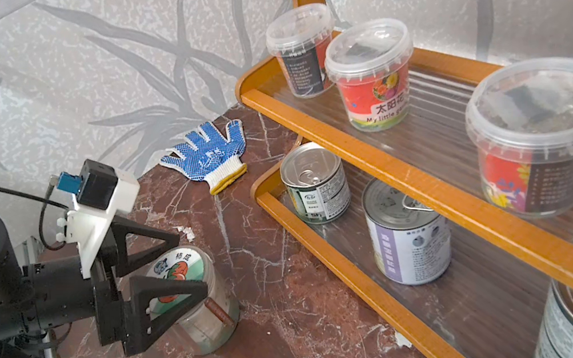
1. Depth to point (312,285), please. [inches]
about 17.4 inches
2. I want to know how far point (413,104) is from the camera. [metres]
about 0.358 metres
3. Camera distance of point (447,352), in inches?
about 13.0 inches
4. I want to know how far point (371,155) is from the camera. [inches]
about 12.7 inches
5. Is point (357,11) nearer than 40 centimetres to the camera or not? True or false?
false
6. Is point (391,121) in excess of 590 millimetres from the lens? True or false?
false
